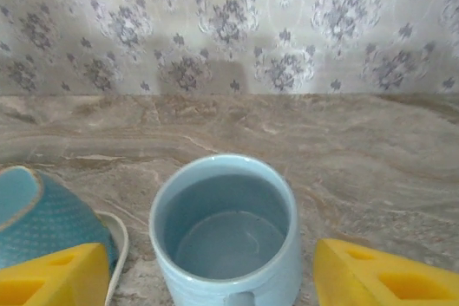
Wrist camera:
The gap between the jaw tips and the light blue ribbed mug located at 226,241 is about nineteen centimetres.
